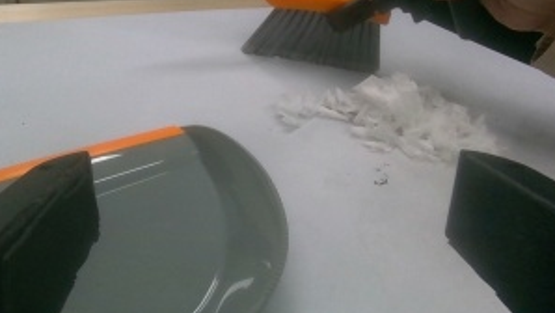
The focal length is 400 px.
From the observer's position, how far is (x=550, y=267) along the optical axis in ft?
0.240

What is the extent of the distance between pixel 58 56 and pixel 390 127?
278mm

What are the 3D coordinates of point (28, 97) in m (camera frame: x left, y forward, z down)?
(0.169, 0.254, -0.040)

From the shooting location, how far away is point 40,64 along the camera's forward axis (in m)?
0.290

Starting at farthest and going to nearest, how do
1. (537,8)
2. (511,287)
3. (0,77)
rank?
(537,8) > (0,77) > (511,287)

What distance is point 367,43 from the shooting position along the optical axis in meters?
0.468

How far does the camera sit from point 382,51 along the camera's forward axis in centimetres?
50.0

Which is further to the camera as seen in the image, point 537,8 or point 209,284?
point 537,8

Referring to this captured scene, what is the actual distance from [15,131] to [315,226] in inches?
7.35

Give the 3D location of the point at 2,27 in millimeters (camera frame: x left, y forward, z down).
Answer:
(239, 320, -113)

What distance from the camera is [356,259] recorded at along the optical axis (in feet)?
0.724

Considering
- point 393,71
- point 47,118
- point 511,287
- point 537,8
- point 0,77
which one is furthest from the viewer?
point 393,71

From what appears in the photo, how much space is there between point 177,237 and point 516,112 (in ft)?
1.295

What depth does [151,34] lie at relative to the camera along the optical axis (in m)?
0.381

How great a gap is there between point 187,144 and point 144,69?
0.112 m

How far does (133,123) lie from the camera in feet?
0.858

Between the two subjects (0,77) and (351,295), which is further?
(0,77)

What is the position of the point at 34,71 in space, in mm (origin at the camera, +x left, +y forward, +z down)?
(182, 281, -64)

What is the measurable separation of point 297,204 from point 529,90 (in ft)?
1.345

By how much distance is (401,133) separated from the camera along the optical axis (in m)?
0.342

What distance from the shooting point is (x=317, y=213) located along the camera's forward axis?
0.241 metres

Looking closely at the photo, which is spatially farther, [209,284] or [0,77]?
[0,77]

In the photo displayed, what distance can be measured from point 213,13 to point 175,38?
0.099 meters
